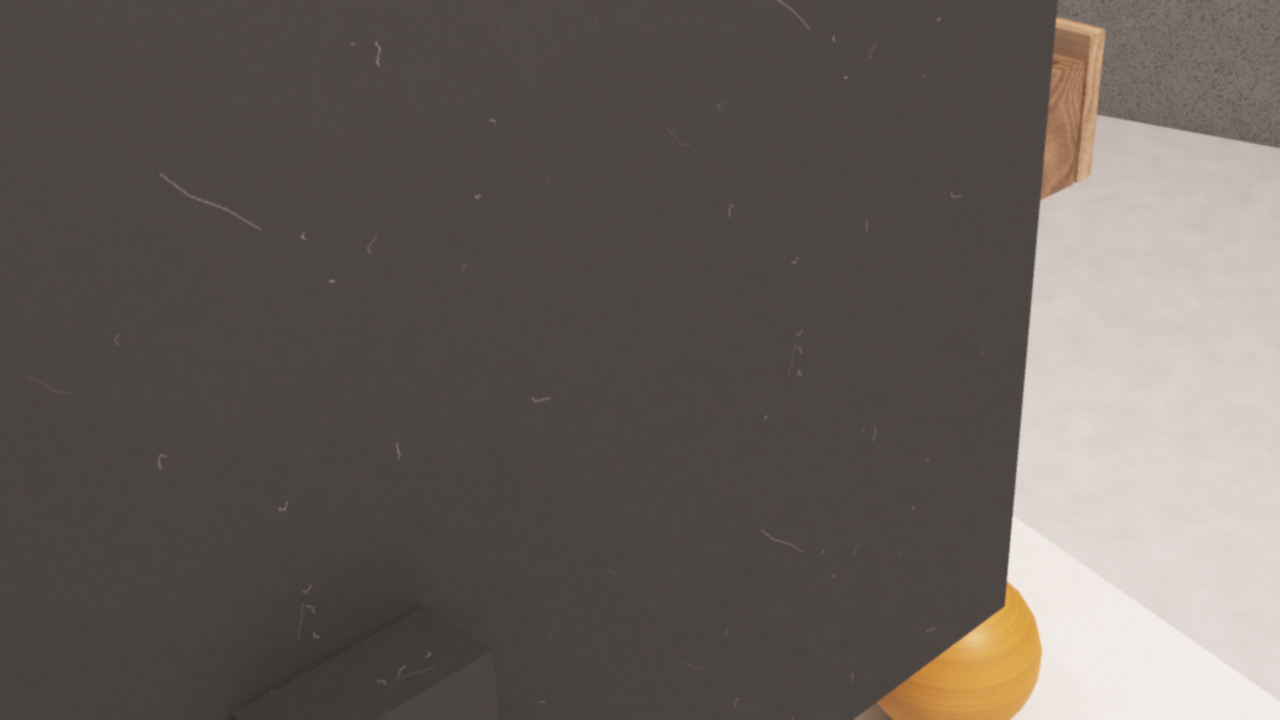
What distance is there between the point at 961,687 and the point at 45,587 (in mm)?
477

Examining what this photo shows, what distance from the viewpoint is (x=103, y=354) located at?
1.055 feet

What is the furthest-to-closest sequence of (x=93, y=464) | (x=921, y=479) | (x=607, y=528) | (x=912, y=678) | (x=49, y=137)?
(x=912, y=678) > (x=921, y=479) > (x=607, y=528) > (x=93, y=464) > (x=49, y=137)

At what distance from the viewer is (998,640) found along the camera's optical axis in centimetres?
72.3

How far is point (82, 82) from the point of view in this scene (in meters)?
0.300

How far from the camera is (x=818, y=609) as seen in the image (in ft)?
1.753

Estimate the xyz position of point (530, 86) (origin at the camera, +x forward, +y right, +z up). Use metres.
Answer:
(0.375, -0.025, 0.062)

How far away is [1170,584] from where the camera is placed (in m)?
2.190

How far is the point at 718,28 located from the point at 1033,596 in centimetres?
51.8

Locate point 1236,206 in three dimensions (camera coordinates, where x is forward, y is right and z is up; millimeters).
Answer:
(3217, 1153, 297)

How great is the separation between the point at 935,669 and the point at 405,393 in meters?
0.407

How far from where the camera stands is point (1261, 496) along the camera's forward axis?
2359 mm

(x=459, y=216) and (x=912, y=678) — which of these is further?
(x=912, y=678)

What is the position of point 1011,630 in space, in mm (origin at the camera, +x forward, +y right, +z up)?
(728, 162, -118)

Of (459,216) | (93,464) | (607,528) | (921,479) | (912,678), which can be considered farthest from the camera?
(912,678)

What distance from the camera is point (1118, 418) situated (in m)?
2.556

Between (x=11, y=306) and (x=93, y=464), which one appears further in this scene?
(x=93, y=464)

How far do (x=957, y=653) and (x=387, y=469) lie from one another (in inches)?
15.80

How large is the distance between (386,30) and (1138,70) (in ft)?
11.344

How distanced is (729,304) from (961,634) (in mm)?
217

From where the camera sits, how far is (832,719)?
56.4cm

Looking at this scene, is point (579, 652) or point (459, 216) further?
point (579, 652)

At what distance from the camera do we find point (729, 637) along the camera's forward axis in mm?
504
